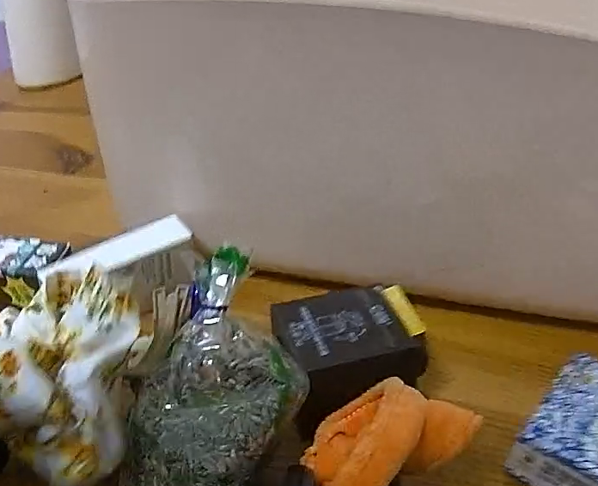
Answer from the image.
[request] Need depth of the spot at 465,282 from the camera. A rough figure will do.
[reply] 24 centimeters
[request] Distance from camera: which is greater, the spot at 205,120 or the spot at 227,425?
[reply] the spot at 205,120
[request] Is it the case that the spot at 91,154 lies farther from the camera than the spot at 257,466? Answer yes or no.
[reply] yes
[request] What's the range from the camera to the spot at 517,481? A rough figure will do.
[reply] 19 centimeters
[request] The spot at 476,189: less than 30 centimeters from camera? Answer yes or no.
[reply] yes
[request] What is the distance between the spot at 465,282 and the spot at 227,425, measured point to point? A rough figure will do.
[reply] 12 centimeters
